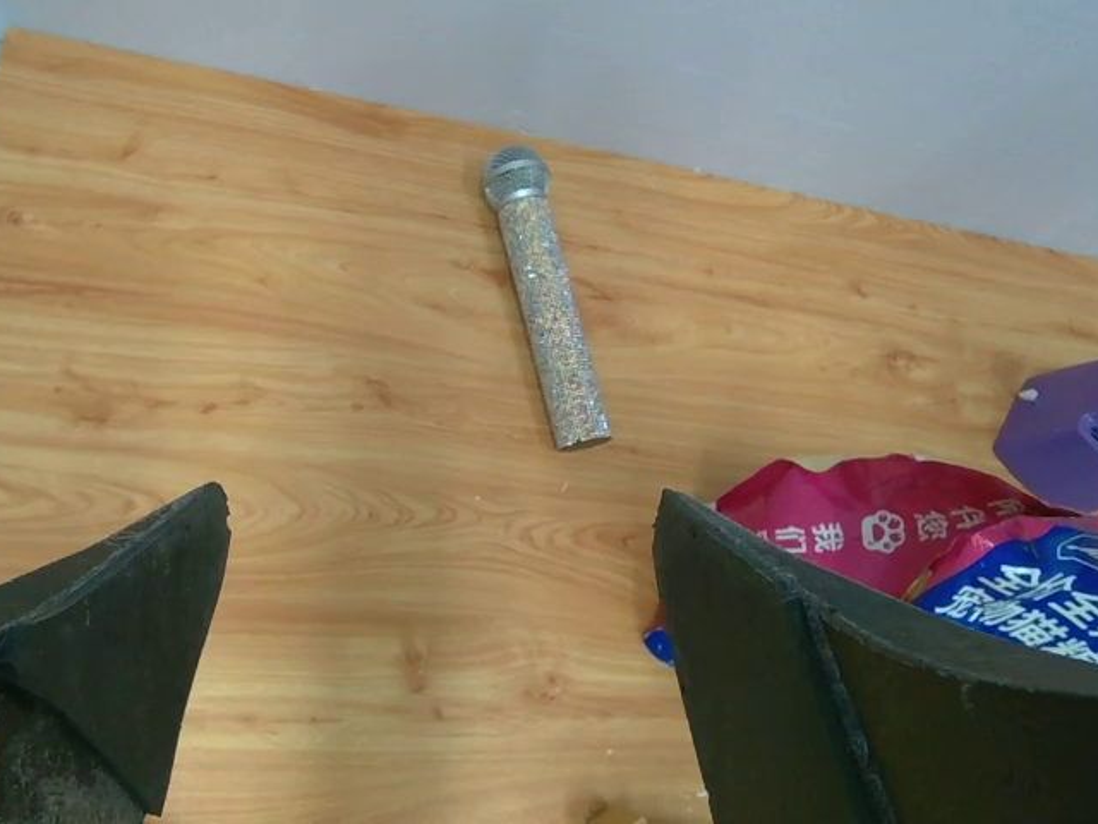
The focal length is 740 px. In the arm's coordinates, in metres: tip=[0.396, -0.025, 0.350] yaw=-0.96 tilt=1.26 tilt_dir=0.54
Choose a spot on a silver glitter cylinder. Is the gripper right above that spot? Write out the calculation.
Silver glitter cylinder: at (515, 175)
Going straight down, the gripper lands at: (316, 636)
Offset right in the picture ~ 0.118 m
Offset up in the picture ~ 0.322 m
Picture right, in the arm's axes = (cos(yaw), sin(yaw)) = (cos(-0.96), sin(-0.96)) = (0.574, -0.819)
Picture up, in the arm's axes = (-sin(yaw), cos(yaw)) = (0.819, 0.574)
Move = offset right * picture right + offset up * picture up = 0.118 * (0.574, -0.819) + 0.322 * (0.819, 0.574) = (0.331, 0.088) m
New position = tip + move = (0.396, -0.025) + (0.331, 0.088) = (0.727, 0.063) m
Distance to move = sqrt(0.331**2 + 0.088**2) = 0.342 m
Lined up (within 0.02 m)? 0.342 >= 0.02, so no
